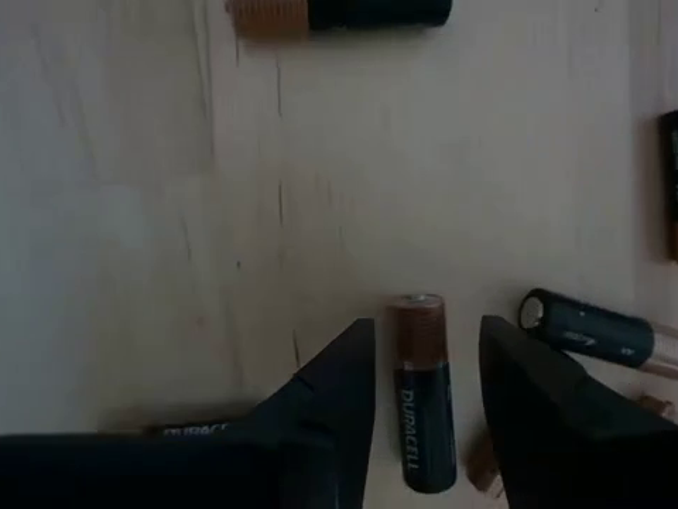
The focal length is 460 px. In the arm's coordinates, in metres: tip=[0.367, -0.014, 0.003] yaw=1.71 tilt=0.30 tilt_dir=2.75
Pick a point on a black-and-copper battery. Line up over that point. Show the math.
Black-and-copper battery: pixel (421, 410)
Going straight down, the gripper lands at: (415, 335)
Gap right in the picture ≈ 0.001 m
Gap up in the picture ≈ -0.018 m
Picture right, in the arm's axes = (cos(yaw), sin(yaw)) = (cos(1.71), sin(1.71)) = (-0.139, 0.990)
Picture up, in the arm's axes = (-sin(yaw), cos(yaw)) = (-0.990, -0.139)
Move = gap right × picture right + gap up × picture up = 0.001 × (-0.139, 0.990) + (-0.018) × (-0.990, -0.139) = (0.018, 0.003) m
New position = tip + move = (0.367, -0.014) + (0.018, 0.003) = (0.385, -0.011) m
Distance to move = √(0.018² + 0.003²) = 0.018 m
Lined up before moving (within 0.02 m)? 0.018 < 0.02, so yes
